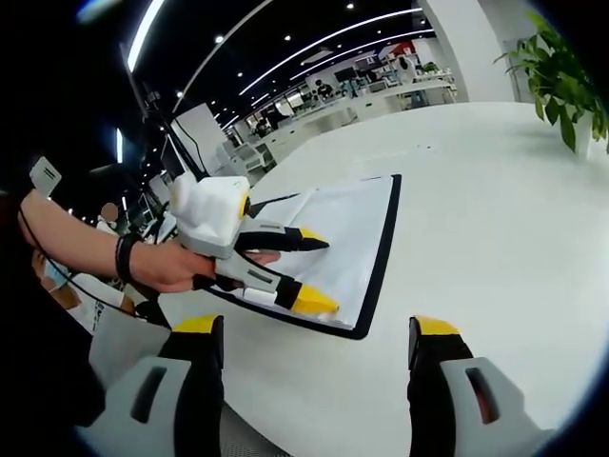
- For this image, determine the depth of the spot at pixel [431, 358].
- Somewhere near 7.2 cm.
- From the camera, how far is the spot at pixel [268, 367]?
- 19.0 cm or so.
- Please tell me the depth of the spot at pixel [306, 252] as seen from the camera.
- 30.7 cm or so.
- what depth is the spot at pixel [332, 391] at
- 14.4 cm from the camera.
